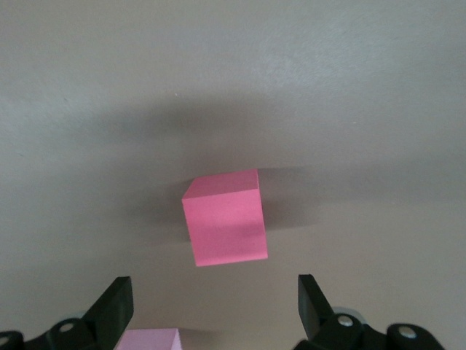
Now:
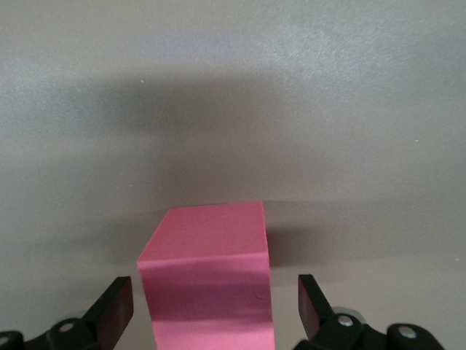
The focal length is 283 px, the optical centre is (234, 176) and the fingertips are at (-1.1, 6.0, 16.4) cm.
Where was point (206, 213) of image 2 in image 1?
[220, 178]
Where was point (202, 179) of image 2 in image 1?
[216, 158]
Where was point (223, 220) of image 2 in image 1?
[232, 180]
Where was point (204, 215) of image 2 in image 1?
[219, 179]
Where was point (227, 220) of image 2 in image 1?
[234, 180]
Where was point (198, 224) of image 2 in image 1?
[215, 183]
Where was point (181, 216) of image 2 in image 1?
[204, 180]
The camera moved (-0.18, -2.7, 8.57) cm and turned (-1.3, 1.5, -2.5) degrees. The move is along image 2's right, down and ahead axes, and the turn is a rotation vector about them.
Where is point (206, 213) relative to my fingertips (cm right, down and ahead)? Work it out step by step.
In image 1: (220, 178)
Lens distortion: small
Corrected for the turn = (220, 178) rotated by (1.3, -1.5, 2.5) degrees = (213, 171)
Shift in y = 171 - 213 = -42 px
Pixels from centre = 171 - 176 = -5 px
Depth = (focal length · move down - pixels from centre · move ahead) / shift = (283 · (-2.7) - (-5) · 8.57) / (-42) = (-764.1 - (-42.85)) / (-42) = -721.25 / (-42) = 17.2 cm
Right of the camera = (x - centre x) · depth / focal length = (206 - 234) · 17.2 / 283 = -1.7 cm
Down from the camera = (y - centre y) · depth / focal length = (213 - 176) · 17.2 / 283 = 2.2 cm
Offset = (right, down, depth) - fingertips = (-1.7, 2.2, 17.2) - (-1.1, 6.0, 16.4) = (-0.6, -3.8, 0.8) cm
Between the fingers? no
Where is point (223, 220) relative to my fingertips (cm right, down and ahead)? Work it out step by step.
In image 1: (232, 180)
Lens distortion: small
Corrected for the turn = (232, 180) rotated by (1.3, -1.5, 2.5) degrees = (225, 173)
Shift in y = 173 - 220 = -47 px
Pixels from centre = 173 - 176 = -3 px
Depth = (focal length · move down - pixels from centre · move ahead) / shift = (283 · (-2.7) - (-3) · 8.57) / (-47) = (-764.1 - (-25.71)) / (-47) = -738.39 / (-47) = 15.7 cm
Right of the camera = (x - centre x) · depth / focal length = (223 - 234) · 15.7 / 283 = -0.6 cm
Down from the camera = (y - centre y) · depth / focal length = (220 - 176) · 15.7 / 283 = 2.4 cm
Offset = (right, down, depth) - fingertips = (-0.6, 2.4, 15.7) - (-1.1, 6.0, 16.4) = (0.5, -3.6, -0.7) cm
Between the fingers? no
